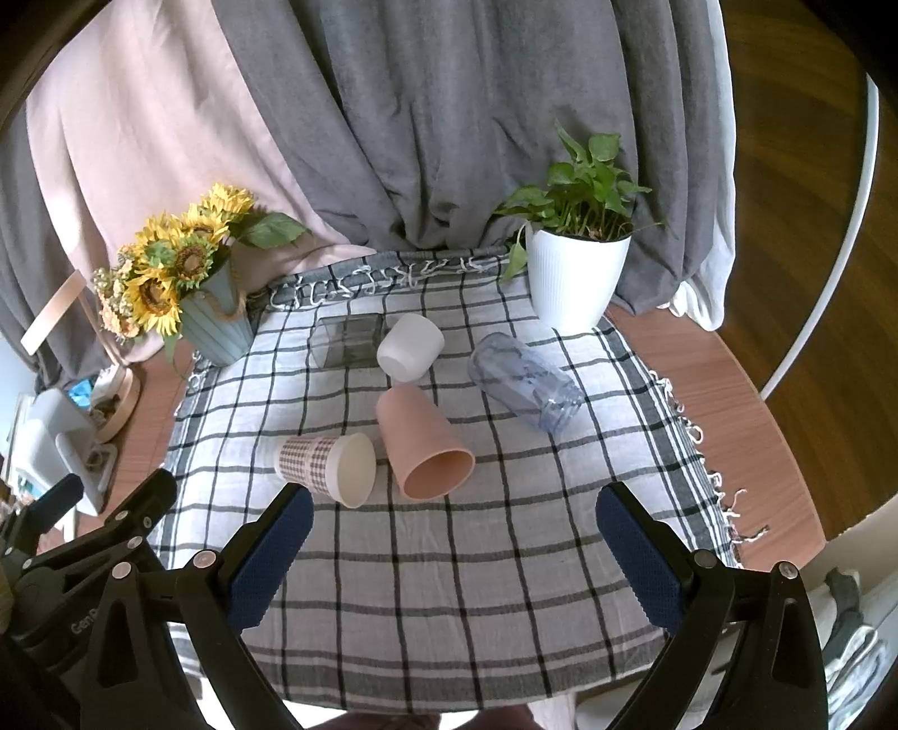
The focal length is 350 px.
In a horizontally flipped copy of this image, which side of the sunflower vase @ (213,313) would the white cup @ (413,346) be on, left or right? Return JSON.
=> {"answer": "left"}
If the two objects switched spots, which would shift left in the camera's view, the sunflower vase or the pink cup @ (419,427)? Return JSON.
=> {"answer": "the pink cup"}
